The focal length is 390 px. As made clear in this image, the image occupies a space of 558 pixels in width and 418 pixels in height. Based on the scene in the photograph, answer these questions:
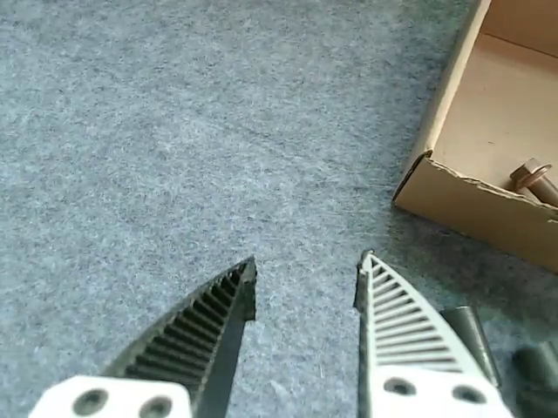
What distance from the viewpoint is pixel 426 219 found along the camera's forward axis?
0.208m

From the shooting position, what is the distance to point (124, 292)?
19.4 centimetres

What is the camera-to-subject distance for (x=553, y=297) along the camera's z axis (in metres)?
0.191

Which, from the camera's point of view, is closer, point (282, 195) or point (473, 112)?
point (282, 195)

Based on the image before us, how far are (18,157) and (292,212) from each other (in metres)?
0.163

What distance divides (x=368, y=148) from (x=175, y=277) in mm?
129

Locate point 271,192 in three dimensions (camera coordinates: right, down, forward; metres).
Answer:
(-0.004, -0.009, 0.218)

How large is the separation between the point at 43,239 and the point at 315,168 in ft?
0.493

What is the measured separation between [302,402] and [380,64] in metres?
0.207

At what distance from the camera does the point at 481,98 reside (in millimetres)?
242

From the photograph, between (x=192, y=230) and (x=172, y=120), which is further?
(x=172, y=120)

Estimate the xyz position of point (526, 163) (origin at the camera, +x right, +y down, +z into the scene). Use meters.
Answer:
(0.128, -0.023, 0.204)

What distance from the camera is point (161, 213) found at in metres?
0.213

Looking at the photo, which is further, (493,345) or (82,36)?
(82,36)

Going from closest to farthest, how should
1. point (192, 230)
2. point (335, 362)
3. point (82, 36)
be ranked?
point (335, 362), point (192, 230), point (82, 36)

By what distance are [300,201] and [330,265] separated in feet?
0.127

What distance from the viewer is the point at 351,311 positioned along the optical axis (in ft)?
0.619

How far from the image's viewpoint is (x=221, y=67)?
259mm

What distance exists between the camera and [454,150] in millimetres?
227

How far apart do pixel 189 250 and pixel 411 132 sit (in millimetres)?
145

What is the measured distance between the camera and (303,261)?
0.656 ft

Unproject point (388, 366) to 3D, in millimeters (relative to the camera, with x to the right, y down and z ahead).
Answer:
(24, 34, 85)

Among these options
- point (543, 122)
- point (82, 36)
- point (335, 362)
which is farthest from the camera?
point (82, 36)
